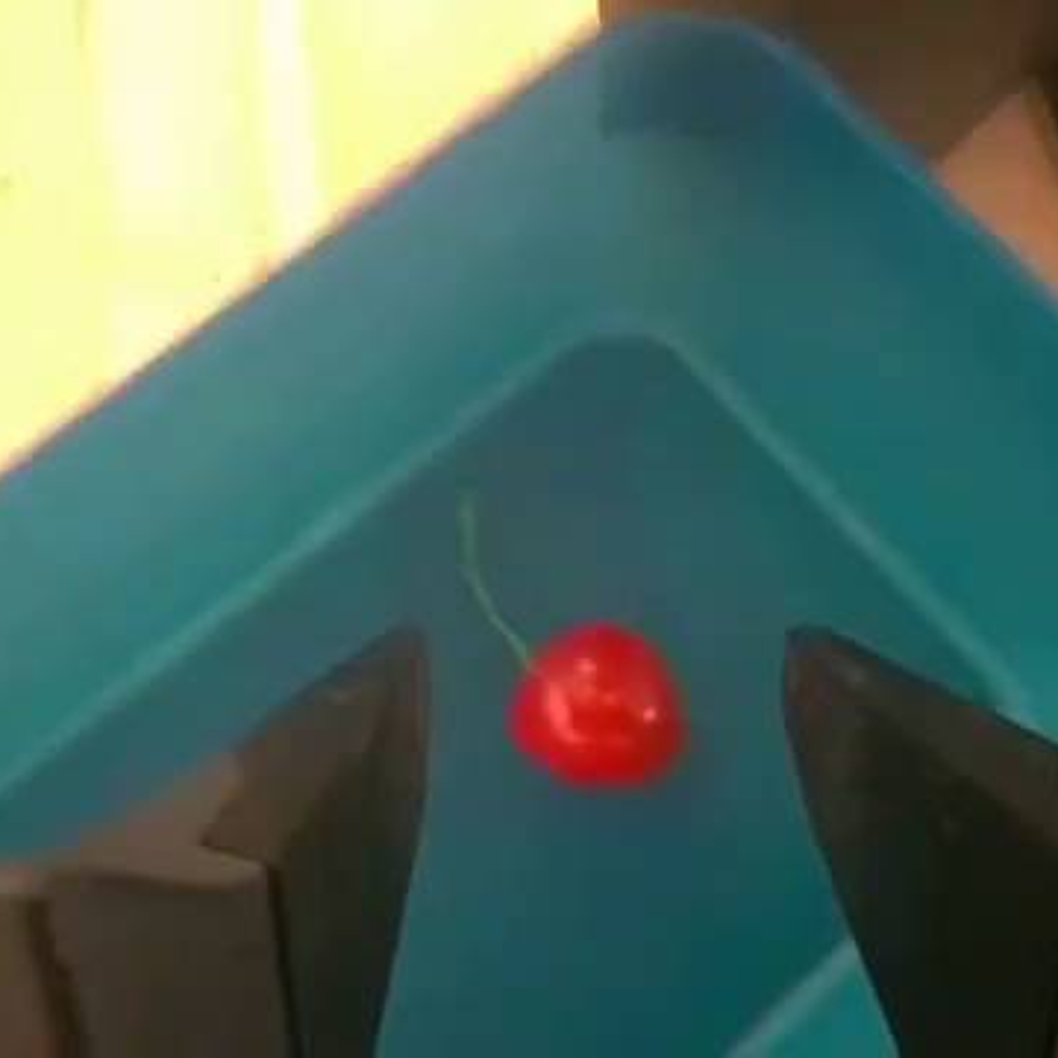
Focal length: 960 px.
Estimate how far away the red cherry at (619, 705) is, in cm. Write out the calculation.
Actual span ≈ 2.9 cm
Opposite edges: (512, 705), (683, 705)
Span in the image = 683 − 512 = 171 px
Depth = focal length × actual span / span in the image = 960 × 2.9 / 171 = 16.3 cm
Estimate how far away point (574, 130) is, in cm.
13.8
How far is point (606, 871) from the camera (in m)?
0.162
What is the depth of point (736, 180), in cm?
14.3
